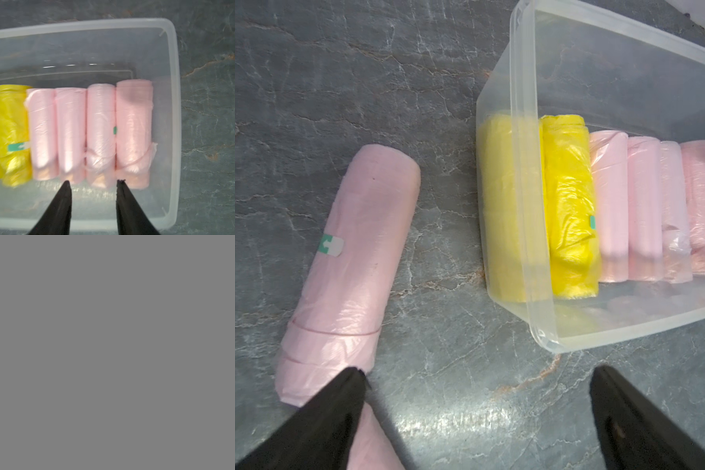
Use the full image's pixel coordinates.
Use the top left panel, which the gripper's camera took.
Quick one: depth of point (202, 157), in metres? 0.247 metres
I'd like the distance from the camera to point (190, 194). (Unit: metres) 0.251 metres
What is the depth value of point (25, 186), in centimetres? 21.4 centimetres
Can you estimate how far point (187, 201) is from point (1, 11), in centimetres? 43.0 centimetres
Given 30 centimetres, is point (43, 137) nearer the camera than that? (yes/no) yes
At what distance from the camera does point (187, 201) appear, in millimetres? 252 millimetres
